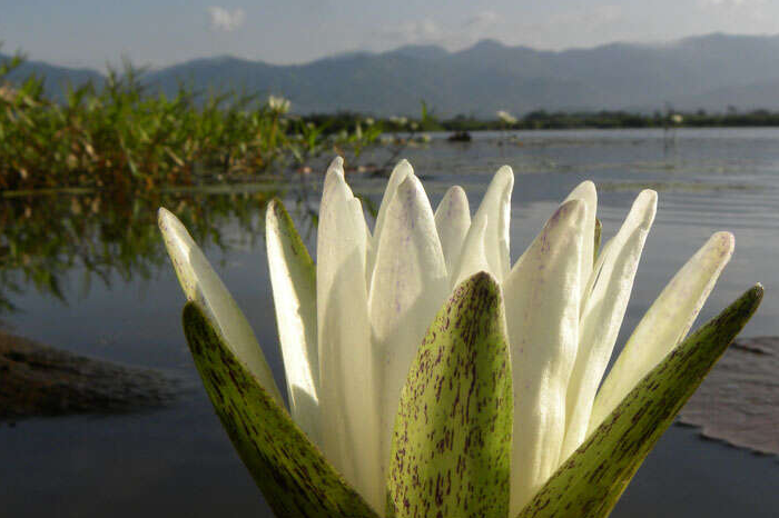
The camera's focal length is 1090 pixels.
Prompt: Give me a length estimate for the white petal at pixel x=347, y=342. Tell me briefly.
Response: It's about 6.7 centimetres long.

Prompt: What's the range from the camera to the green sepal at pixel x=456, y=434? Tell me briefly.
Response: It's 18.2 centimetres away.

Prompt: depth from camera for the white petal at pixel x=347, y=342
Tell me briefly.
Response: 20.8 centimetres.

Prompt: For this image, determine the depth of the waterlily flower at pixel x=449, y=376. Tell me briefly.
Response: That's 18.0 centimetres.

